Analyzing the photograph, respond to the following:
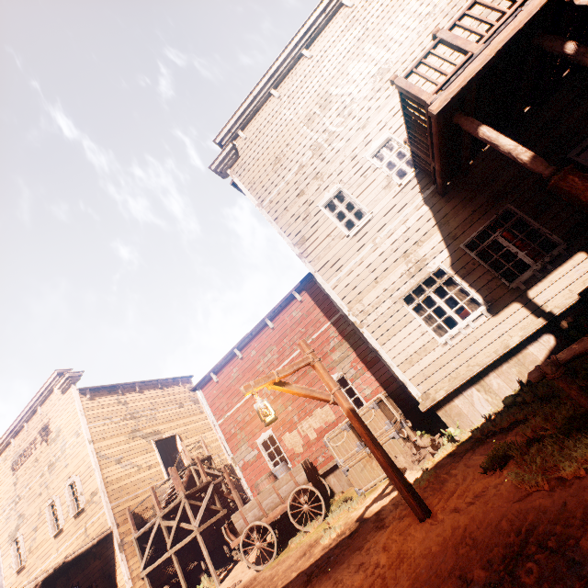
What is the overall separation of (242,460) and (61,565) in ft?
23.8

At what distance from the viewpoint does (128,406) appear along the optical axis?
1744 centimetres

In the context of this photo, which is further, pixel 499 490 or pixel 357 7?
pixel 357 7

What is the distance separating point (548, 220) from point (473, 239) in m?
1.48

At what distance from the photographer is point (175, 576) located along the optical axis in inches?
523

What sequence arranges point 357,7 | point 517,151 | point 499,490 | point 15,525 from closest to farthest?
point 499,490
point 517,151
point 357,7
point 15,525

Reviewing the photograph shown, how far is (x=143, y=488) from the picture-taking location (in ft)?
49.0

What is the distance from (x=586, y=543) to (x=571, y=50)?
6627mm

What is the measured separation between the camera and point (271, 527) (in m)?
8.96

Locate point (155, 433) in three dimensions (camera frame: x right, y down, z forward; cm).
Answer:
(-824, 829, 1752)

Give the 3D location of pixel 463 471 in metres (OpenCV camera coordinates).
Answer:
(2.90, 3.04, 5.03)

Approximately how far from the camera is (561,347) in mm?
6320

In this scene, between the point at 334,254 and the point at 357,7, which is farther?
the point at 357,7

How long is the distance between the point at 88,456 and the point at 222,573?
830 centimetres

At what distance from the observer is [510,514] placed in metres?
3.20

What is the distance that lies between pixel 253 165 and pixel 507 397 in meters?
10.5

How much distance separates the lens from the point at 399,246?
8.12m

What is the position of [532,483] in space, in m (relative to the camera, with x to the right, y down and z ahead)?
(2.71, 2.15, 3.34)

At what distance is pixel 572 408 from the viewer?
428cm

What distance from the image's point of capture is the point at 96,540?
1223 centimetres

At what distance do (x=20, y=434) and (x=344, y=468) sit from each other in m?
20.5

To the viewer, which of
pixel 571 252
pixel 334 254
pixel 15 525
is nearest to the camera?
pixel 571 252
